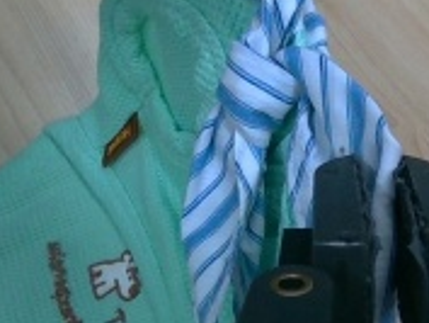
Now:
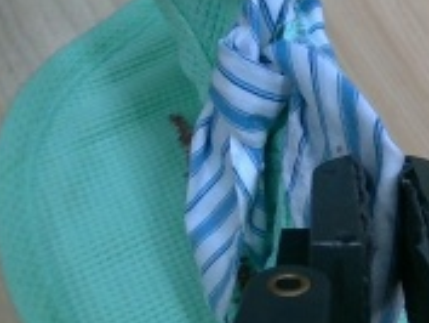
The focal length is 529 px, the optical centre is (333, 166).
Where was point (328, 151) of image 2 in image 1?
moved
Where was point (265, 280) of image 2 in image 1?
on the gripper
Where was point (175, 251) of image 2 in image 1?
out of view
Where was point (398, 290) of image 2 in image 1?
on the gripper
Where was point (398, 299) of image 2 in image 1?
on the gripper
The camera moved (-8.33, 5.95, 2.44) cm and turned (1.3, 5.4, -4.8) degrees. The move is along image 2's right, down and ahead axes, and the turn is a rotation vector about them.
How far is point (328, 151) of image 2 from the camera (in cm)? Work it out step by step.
Match in image 1: it moved, so can't triangulate
Depth by eye ≈ 9.6 cm
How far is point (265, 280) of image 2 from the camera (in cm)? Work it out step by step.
Match in image 1: it moves with the camera, so can't triangulate
Depth by eye ≈ 7.0 cm
